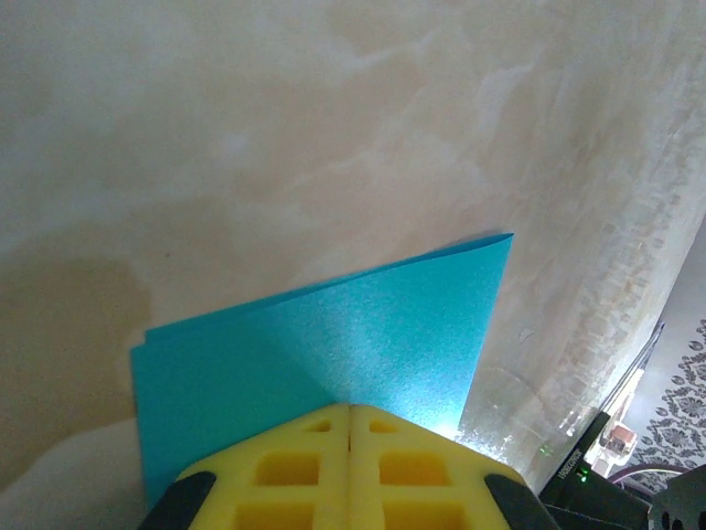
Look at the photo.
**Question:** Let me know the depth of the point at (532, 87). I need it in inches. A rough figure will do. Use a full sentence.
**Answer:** The point at (532, 87) appears at a camera distance of 4 in.

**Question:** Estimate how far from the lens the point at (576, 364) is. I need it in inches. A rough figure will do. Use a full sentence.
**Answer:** In camera coordinates, the point at (576, 364) has a depth of 10 in.

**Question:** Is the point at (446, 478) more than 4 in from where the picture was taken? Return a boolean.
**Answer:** False

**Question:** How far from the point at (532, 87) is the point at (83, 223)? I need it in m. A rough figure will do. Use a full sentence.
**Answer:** Measured in 3D, the distance from the point at (83, 223) to the point at (532, 87) is 0.10 m.

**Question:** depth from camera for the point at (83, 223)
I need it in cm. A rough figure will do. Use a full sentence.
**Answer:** From the viewpoint of this photo, the point at (83, 223) is 4 cm away.

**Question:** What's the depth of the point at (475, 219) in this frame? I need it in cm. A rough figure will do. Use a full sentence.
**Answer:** The camera sees the point at (475, 219) at a depth of 10 cm.

